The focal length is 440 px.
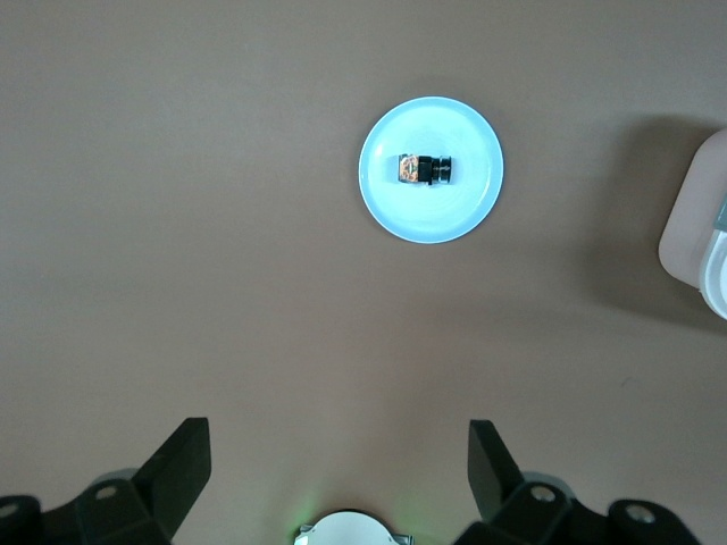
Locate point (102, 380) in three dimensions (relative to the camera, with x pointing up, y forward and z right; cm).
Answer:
(-16.6, 70.1, -42.4)

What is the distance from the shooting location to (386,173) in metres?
0.584

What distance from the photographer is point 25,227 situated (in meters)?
0.650

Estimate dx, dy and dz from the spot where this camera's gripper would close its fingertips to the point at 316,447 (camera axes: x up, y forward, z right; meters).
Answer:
(-0.208, 0.532, -0.070)

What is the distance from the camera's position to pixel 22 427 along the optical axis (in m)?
0.734

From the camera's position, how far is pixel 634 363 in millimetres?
623

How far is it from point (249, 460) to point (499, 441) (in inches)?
26.41

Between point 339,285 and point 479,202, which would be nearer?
point 479,202

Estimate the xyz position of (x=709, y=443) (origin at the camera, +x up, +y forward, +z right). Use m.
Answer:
(-0.244, 0.642, 0.503)

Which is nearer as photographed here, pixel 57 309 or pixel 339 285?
pixel 339 285

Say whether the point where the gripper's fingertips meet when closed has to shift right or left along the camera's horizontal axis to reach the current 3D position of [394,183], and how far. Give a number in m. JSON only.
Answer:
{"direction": "right", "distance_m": 0.047}

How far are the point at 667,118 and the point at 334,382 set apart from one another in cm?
56.9

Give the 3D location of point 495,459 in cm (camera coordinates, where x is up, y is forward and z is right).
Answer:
(-5.1, 12.2, 3.6)

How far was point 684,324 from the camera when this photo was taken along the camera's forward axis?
1.983 ft

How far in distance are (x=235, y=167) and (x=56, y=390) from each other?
1.574 feet

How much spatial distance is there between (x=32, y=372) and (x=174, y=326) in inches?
10.44

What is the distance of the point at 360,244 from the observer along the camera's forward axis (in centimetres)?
61.6

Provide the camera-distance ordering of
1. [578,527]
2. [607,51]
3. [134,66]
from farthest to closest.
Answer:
[134,66] → [607,51] → [578,527]

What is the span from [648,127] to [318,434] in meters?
0.629

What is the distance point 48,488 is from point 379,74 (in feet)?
2.858

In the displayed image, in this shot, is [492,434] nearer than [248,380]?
Yes

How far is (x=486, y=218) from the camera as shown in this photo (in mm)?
595

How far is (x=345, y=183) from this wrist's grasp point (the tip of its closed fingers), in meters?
0.475

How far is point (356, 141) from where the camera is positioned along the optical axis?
585 millimetres

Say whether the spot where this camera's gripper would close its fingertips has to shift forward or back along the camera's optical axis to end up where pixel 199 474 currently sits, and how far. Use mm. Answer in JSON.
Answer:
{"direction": "back", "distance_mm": 21}

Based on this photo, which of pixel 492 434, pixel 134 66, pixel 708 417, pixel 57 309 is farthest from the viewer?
pixel 57 309

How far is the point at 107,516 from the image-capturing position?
0.312 feet
